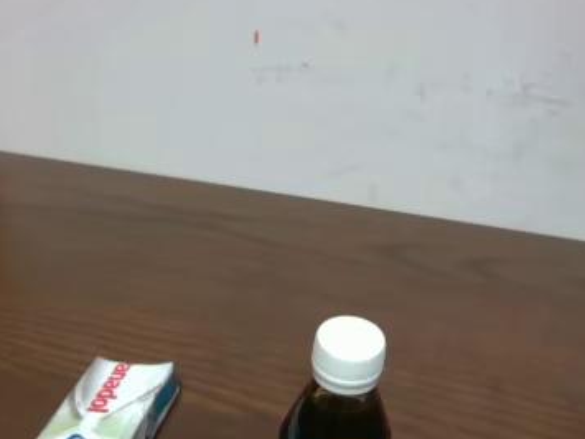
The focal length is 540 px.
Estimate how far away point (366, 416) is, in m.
0.230
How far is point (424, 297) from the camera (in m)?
0.461
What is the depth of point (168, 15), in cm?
54.6
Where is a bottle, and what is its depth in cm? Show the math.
Location: (335, 436)
Edge pixels: (284, 419), (388, 424)
Span in pixels = √((388 − 284)² + (424 − 419)²) = 104 px
Physical span ≈ 4.7 cm
Depth = focal length × physical span / span in pixels = 540 × 4.7 / 104 = 24.4 cm
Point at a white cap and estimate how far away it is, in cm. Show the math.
Location: (350, 337)
Edge pixels: (342, 392), (354, 317)
Span in pixels = √((354 − 342)² + (392 − 317)²) = 76 px
Physical span ≈ 3.2 cm
Depth = focal length × physical span / span in pixels = 540 × 3.2 / 76 = 22.7 cm
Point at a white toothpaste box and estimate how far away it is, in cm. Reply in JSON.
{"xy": [104, 424], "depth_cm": 27.3}
